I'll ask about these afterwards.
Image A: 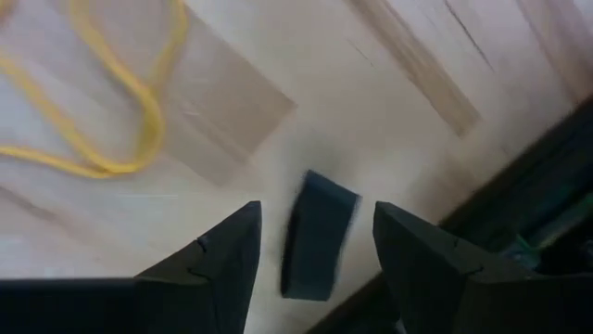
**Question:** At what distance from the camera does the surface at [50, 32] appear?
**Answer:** 3.5 in

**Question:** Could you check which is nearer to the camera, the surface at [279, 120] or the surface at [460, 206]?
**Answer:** the surface at [279, 120]

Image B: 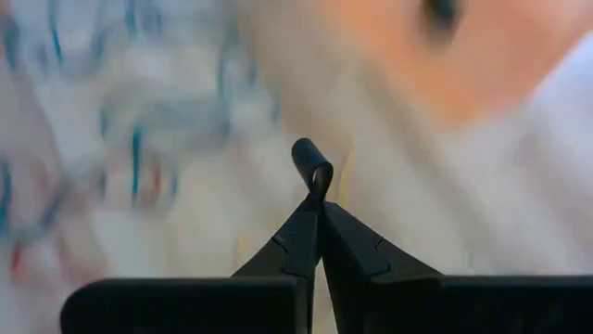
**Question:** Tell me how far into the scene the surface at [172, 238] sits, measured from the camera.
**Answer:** 9.2 in

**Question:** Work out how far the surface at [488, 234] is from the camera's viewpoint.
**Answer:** 9.5 in

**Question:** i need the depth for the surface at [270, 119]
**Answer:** 10.4 in

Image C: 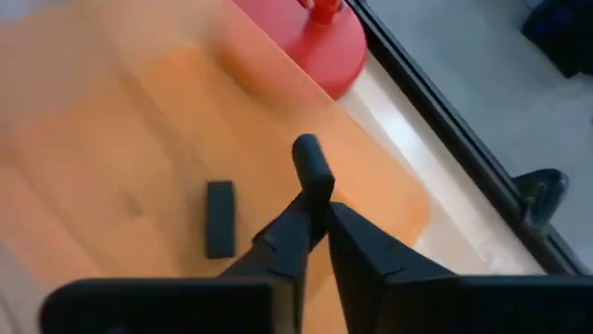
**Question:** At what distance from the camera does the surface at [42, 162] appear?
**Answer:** 8.1 in

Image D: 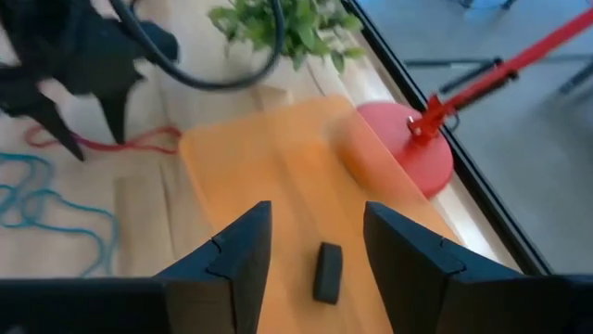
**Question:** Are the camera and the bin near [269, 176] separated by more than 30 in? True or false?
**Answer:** false

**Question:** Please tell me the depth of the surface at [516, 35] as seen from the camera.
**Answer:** 109.2 in

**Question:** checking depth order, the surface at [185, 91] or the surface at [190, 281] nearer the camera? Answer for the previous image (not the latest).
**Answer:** the surface at [190, 281]

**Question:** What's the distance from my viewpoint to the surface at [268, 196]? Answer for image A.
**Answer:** 4.6 in

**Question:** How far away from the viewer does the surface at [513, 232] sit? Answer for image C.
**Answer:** 11.6 in

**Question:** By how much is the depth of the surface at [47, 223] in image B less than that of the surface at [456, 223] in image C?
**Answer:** 1.9 in

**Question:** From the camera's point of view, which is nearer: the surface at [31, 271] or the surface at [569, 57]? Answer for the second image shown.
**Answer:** the surface at [31, 271]

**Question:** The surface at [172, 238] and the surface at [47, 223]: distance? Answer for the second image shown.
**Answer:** 3.9 in

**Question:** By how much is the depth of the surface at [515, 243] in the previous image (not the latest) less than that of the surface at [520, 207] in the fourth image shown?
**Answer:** 52.3 in

